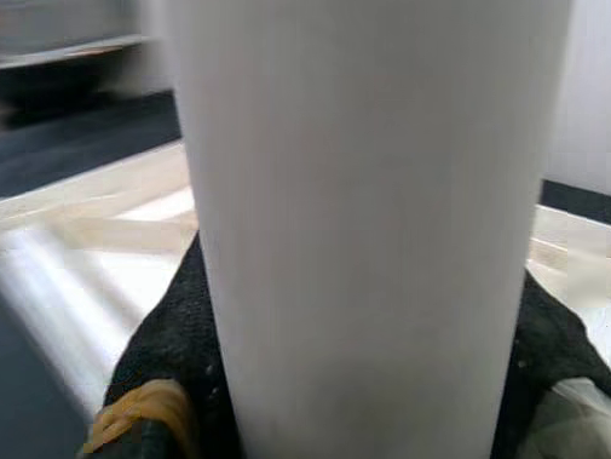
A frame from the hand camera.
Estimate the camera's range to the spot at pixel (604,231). 36.2 centimetres.
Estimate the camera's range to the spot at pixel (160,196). 47.5 centimetres.
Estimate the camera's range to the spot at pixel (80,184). 49.5 centimetres.
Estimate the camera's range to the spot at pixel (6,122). 87.8 centimetres.
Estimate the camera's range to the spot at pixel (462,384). 5.8 centimetres.
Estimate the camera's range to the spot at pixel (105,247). 39.6 centimetres.
